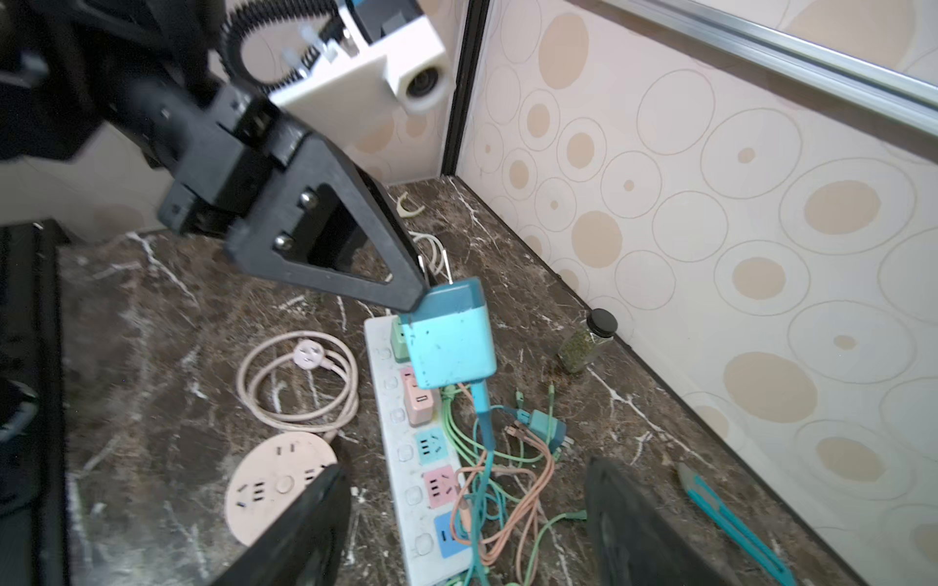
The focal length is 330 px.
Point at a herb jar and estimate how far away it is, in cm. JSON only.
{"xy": [581, 348], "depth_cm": 50.4}
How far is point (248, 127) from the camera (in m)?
0.132
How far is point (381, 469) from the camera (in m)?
0.385
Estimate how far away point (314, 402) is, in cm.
41.5
